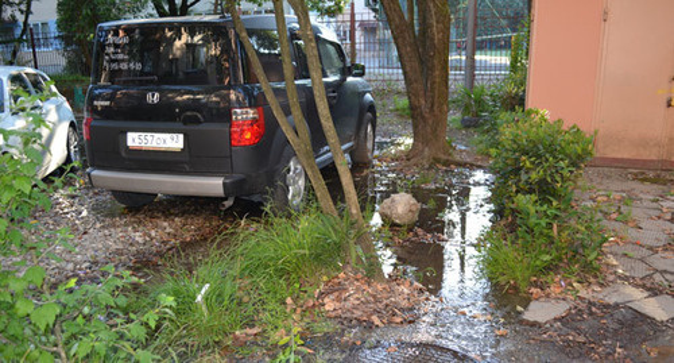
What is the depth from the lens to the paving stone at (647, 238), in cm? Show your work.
Edge pixels: (626, 233), (668, 240)
Real size across the view ≈ 37.5 cm
Size in the image = √((668 - 626)² + (240 - 233)²) = 43 px
Focal length ≈ 590 px
Depth = focal length · real size / size in the image = 590 · 37.5 / 43 = 514.5 cm
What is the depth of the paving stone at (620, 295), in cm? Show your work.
Edge pixels: (592, 295), (648, 294)
Real size across the view ≈ 38.8 cm
Size in the image = √((648 - 592)² + (295 - 294)²) = 56 px
Depth = focal length · real size / size in the image = 590 · 38.8 / 56 = 408.8 cm
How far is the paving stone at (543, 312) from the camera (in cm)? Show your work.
Edge pixels: (524, 310), (568, 310)
Real size across the view ≈ 28.7 cm
Size in the image = 568 - 524 = 44 px
Depth = focal length · real size / size in the image = 590 · 28.7 / 44 = 384.8 cm
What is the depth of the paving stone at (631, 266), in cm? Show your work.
Edge pixels: (616, 262), (654, 271)
Real size across the view ≈ 30.0 cm
Size in the image = √((654 - 616)² + (271 - 262)²) = 39 px
Depth = focal length · real size / size in the image = 590 · 30.0 / 39 = 453.8 cm
